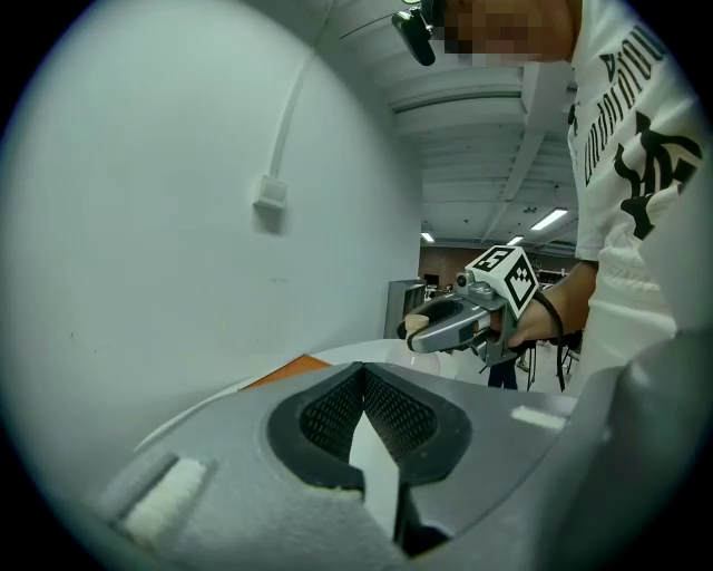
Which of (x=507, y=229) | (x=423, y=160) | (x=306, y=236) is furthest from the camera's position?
(x=507, y=229)

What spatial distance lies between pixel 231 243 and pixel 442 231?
15.825 feet

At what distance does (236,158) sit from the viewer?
0.36 m

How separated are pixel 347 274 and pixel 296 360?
0.49m

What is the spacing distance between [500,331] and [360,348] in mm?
699

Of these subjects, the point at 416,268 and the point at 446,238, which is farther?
the point at 446,238

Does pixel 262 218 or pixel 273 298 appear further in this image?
pixel 273 298

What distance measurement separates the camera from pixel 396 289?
1329 millimetres

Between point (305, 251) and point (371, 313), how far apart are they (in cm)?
69.1

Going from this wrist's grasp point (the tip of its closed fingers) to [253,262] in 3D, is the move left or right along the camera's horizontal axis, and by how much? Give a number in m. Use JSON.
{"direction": "left", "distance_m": 0.325}

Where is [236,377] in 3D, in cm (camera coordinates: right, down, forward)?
(-38.7, 30.2, 43.0)

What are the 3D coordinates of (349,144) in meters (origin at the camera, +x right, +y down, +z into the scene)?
(-0.045, -0.727, 0.737)

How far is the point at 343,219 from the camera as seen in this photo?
2.590 feet

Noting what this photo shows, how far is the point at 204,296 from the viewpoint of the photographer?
0.35 metres

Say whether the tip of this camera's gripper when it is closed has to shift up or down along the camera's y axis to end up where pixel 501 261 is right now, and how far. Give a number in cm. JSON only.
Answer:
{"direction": "up", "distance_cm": 8.1}

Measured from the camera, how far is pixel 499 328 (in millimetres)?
182

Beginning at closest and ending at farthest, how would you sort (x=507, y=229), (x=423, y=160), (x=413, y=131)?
(x=413, y=131)
(x=423, y=160)
(x=507, y=229)

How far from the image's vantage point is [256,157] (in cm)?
40.3

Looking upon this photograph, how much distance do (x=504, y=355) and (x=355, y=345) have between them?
2.355 feet

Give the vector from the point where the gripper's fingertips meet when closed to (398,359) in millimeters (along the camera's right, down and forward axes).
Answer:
(44, 45, 94)

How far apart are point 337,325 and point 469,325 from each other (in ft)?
2.40

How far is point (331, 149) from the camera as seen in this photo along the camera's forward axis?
0.65m

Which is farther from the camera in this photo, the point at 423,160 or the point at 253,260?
the point at 423,160

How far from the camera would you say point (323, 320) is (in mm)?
757

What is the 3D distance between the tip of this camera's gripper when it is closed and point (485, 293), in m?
0.18

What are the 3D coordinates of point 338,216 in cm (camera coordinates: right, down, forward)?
(-9.2, -31.0, 75.5)

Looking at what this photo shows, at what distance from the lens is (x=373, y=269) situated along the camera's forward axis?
1106 millimetres
